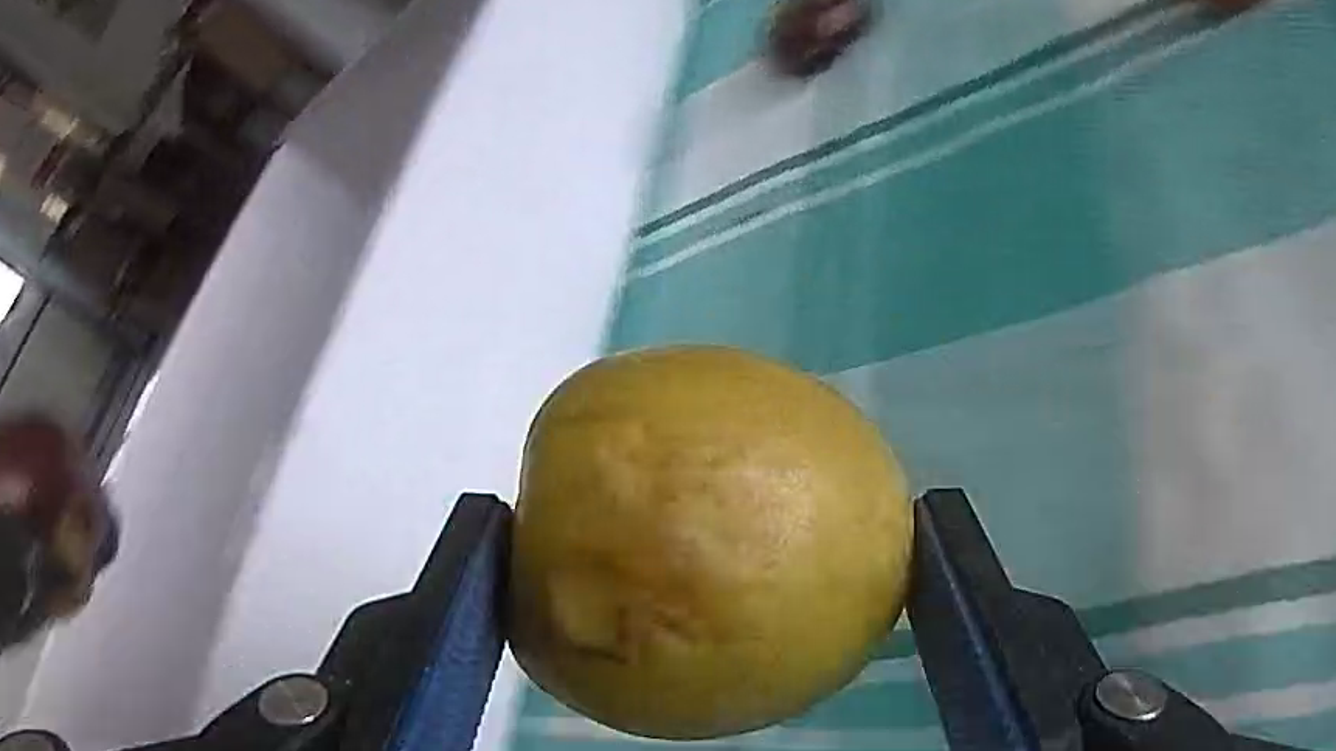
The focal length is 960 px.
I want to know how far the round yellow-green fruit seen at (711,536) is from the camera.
10.3 centimetres
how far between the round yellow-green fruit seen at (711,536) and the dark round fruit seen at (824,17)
28.3 centimetres
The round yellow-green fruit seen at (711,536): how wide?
4.7 centimetres
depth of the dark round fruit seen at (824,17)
35.3 centimetres
